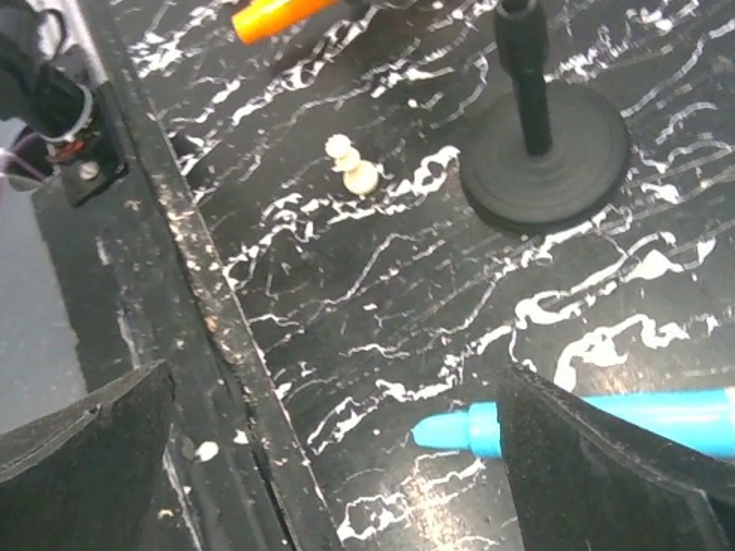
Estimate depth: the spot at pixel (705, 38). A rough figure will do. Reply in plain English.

About 40 cm from the camera.

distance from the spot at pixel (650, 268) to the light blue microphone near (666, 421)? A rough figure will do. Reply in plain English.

That's roughly 10 cm.

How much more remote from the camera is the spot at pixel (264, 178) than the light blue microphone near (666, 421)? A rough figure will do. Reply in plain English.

Looks like 18 cm.

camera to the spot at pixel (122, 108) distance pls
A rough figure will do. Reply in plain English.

It's 58 cm away.

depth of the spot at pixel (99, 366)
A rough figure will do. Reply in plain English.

48 cm.

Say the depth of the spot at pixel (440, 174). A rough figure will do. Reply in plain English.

I'd estimate 43 cm.

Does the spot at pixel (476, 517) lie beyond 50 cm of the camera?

no

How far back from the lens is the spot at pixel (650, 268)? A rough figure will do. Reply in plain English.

The camera is 36 cm from the spot at pixel (650, 268).

